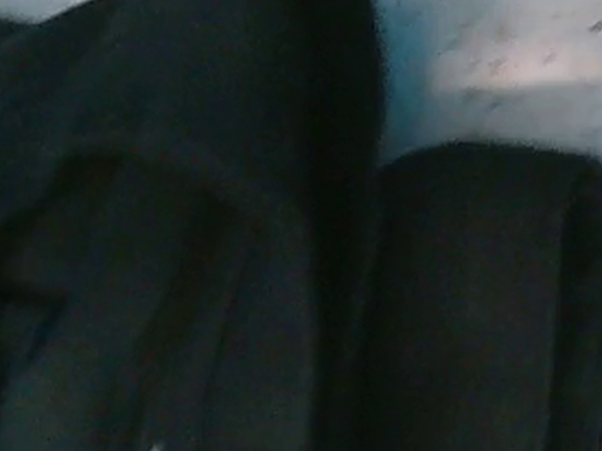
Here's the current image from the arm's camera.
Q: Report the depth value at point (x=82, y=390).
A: 16.8 cm.
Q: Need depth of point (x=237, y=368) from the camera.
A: 15.2 cm.
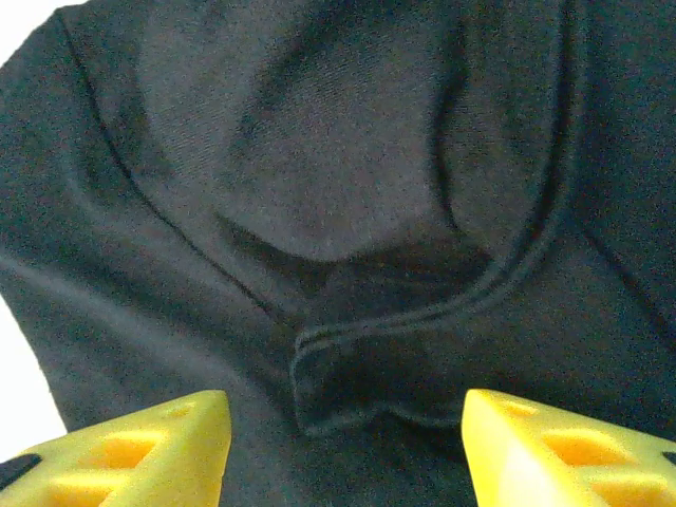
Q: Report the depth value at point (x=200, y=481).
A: 7.7 cm.
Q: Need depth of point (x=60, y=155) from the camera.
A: 14.8 cm.
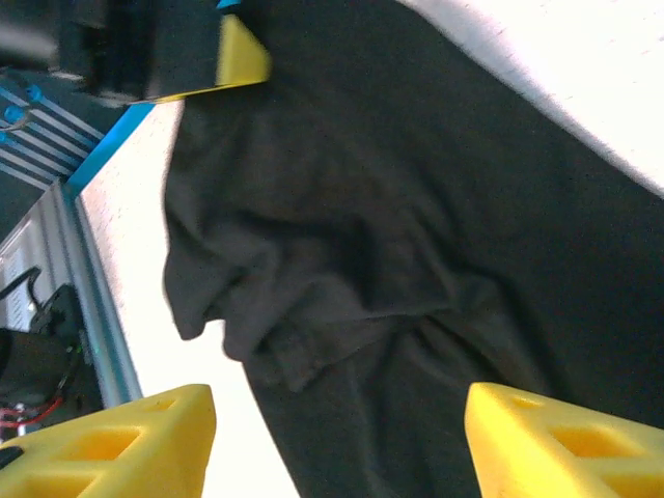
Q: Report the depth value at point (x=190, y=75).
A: 20.5 cm.
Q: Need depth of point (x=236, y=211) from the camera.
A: 23.5 cm.
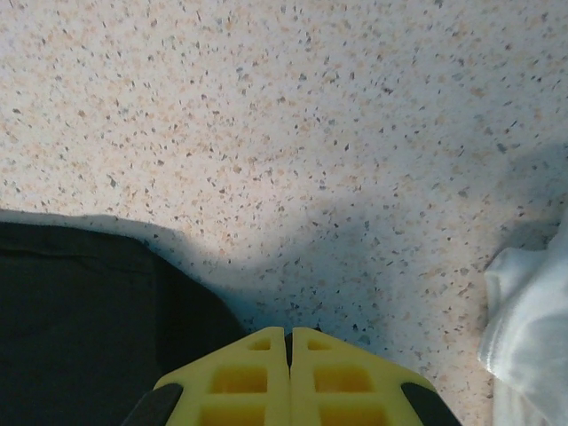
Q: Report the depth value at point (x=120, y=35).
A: 18.1 cm.
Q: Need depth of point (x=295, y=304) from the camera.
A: 16.6 cm.
